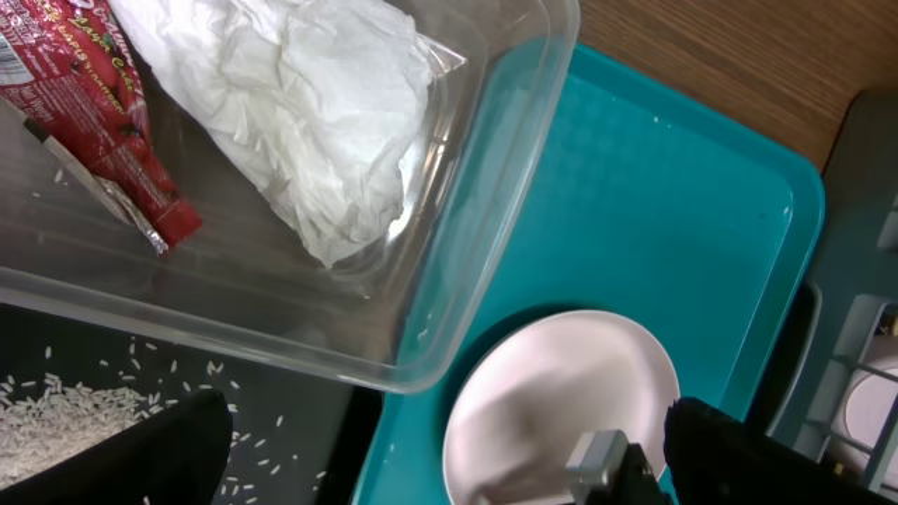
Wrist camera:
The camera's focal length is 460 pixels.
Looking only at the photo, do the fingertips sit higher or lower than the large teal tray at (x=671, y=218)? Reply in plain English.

The fingertips are lower in the photo.

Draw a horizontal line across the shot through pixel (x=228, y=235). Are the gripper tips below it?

Yes.

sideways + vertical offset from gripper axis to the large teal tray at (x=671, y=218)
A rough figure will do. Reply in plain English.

Aligning the claw with the large teal tray at (x=671, y=218) in the gripper frame takes 16 centimetres right and 5 centimetres down.

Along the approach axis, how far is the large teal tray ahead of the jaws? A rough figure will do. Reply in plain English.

The axial distance from the jaws to the large teal tray is 25 centimetres.

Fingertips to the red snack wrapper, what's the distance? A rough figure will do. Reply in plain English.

The gap between the jaw tips and the red snack wrapper is about 22 centimetres.

